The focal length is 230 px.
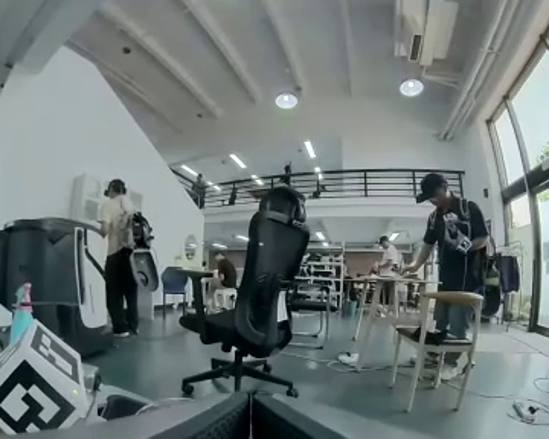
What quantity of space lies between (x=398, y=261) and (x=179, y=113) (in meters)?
7.580

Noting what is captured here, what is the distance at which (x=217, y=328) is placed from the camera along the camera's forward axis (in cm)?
103.1

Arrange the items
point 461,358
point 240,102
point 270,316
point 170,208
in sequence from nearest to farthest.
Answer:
point 270,316 → point 461,358 → point 170,208 → point 240,102

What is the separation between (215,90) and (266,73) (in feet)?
5.132

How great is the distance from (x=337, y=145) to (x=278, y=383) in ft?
23.625

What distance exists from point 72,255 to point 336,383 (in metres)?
2.074

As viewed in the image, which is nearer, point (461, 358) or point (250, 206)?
point (461, 358)

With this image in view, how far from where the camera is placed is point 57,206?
203.6 centimetres

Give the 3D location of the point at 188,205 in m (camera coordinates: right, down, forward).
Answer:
(-1.834, -0.358, 4.806)

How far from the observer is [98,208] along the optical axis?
8.360 feet

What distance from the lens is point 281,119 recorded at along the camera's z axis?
704.4 centimetres

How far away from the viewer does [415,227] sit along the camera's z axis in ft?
20.441

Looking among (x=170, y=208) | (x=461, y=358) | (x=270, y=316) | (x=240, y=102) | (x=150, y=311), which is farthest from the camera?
(x=240, y=102)

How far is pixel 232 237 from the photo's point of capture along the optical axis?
8088 mm

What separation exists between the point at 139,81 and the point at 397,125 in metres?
7.083

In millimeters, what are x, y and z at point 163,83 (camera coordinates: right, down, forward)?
(-2952, -3978, 5886)

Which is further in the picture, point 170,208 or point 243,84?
point 243,84

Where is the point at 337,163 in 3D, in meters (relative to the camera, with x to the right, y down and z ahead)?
(2.111, -1.902, 7.813)

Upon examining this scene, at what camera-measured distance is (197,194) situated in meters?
7.807

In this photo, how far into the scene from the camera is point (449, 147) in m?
5.574

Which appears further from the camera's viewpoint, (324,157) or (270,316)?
(324,157)

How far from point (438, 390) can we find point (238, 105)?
816.4 centimetres

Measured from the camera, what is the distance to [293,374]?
140.1 cm
